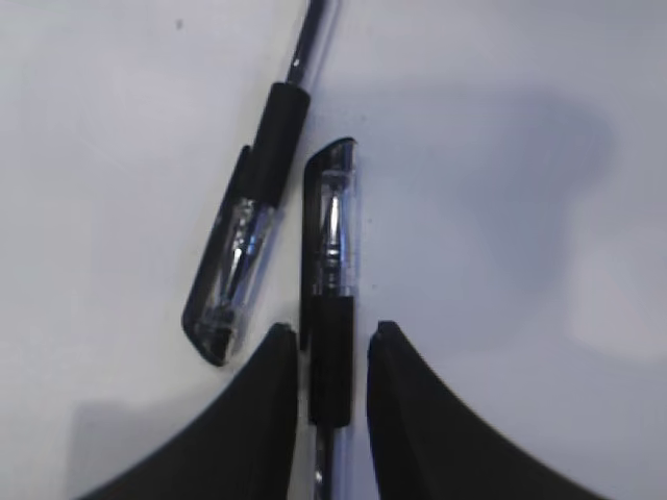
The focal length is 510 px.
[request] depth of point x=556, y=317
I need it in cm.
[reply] 13.4 centimetres
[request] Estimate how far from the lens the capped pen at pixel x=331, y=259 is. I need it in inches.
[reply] 4.7 inches
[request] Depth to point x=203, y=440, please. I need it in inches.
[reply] 2.9 inches
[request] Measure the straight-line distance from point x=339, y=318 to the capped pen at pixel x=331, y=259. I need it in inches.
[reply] 0.5 inches
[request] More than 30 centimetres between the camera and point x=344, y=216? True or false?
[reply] false
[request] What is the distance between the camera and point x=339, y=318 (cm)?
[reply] 11.7 centimetres
